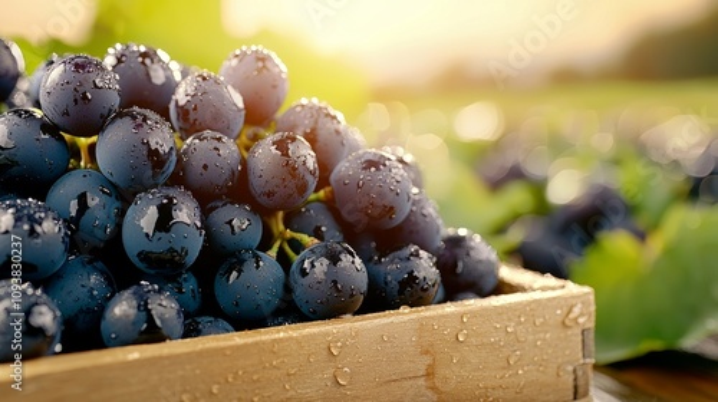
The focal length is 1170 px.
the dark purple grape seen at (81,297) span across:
22 millimeters
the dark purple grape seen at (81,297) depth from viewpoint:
278 millimeters
